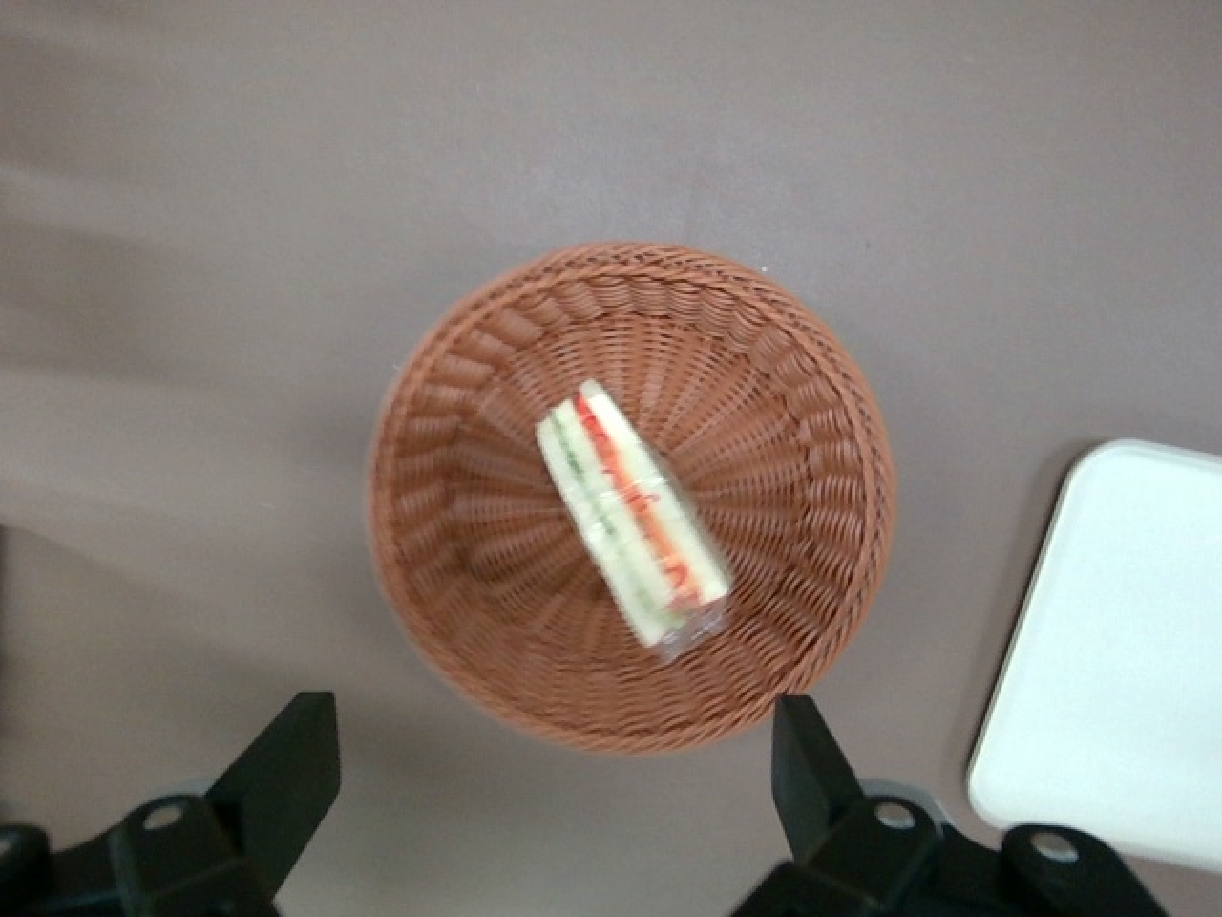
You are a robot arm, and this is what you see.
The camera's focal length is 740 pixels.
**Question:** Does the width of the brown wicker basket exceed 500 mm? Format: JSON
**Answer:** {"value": false}

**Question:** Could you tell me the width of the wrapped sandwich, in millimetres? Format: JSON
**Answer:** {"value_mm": 55}

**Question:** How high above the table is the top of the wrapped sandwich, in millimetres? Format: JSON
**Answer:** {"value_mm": 131}

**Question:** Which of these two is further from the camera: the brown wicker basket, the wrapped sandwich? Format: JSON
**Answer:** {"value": "brown wicker basket"}

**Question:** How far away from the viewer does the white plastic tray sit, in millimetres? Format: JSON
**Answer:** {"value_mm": 486}

